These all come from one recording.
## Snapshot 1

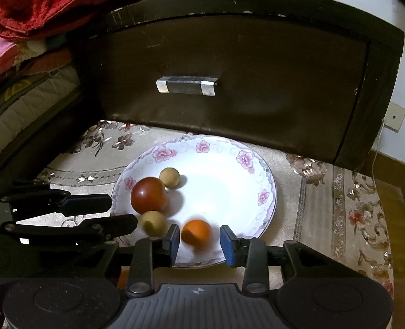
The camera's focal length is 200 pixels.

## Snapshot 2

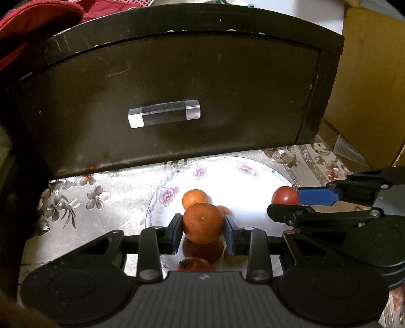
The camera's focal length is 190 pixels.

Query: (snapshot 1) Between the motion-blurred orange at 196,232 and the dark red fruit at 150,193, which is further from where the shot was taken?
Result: I think the dark red fruit.
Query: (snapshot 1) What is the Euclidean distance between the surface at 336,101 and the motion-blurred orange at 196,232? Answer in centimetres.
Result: approx 21.6 centimeters
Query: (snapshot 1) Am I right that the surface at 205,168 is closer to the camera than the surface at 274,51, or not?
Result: No.
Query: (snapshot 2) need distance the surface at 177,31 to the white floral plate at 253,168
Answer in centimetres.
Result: Roughly 19.4 centimeters.
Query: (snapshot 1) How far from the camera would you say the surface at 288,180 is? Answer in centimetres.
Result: Looks like 23.7 centimeters.
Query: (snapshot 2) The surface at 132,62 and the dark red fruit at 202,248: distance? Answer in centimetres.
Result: Looks like 20.8 centimeters.
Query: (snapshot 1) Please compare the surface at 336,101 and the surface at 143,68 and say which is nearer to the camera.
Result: The surface at 336,101.
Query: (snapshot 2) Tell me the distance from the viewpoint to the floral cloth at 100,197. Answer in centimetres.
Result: It's 24.4 centimeters away.
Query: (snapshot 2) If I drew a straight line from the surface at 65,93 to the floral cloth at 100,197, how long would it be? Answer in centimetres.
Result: Somewhere around 15.4 centimeters.
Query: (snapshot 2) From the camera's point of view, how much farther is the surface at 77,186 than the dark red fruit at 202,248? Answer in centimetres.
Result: My estimate is 9.0 centimeters.
